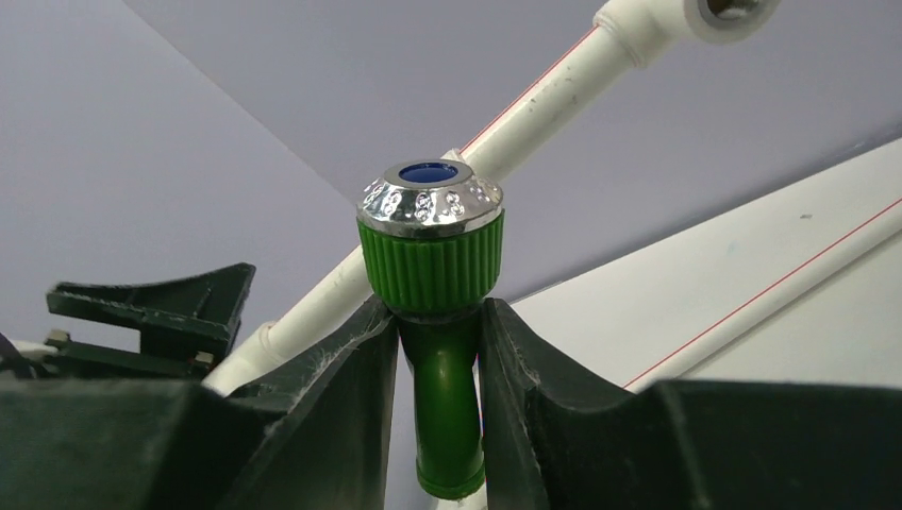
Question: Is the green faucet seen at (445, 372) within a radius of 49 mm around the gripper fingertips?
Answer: Yep

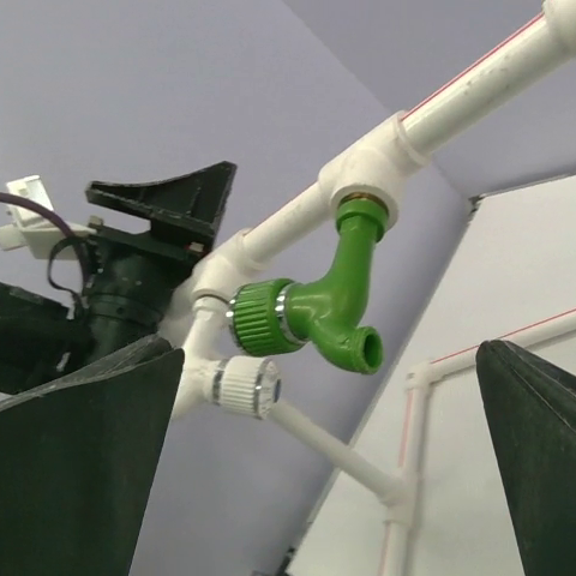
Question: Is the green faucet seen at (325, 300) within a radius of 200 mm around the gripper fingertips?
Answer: Yep

